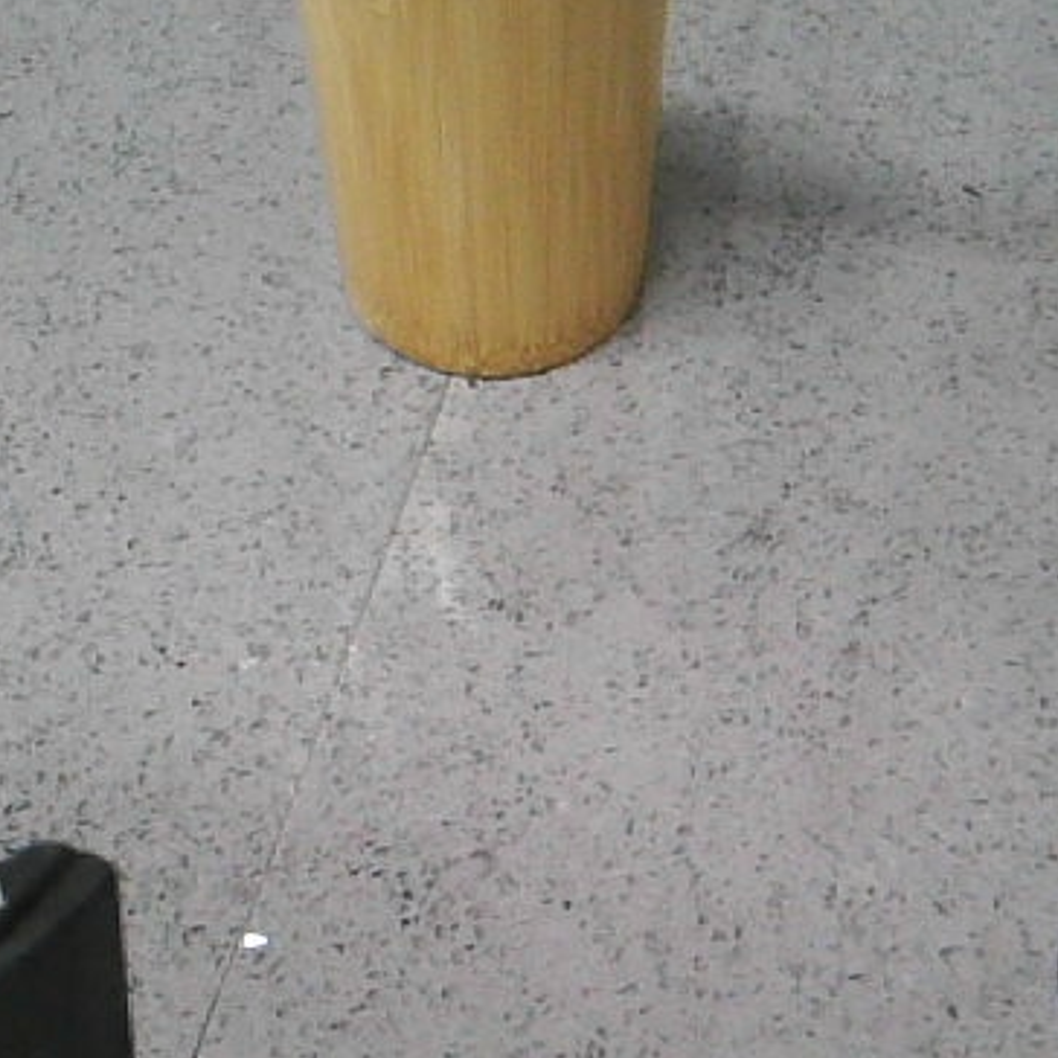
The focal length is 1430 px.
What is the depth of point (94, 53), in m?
0.435
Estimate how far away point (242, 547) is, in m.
0.333
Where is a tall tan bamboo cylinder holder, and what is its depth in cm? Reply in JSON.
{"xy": [483, 15], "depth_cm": 27.5}
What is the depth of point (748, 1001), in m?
0.273
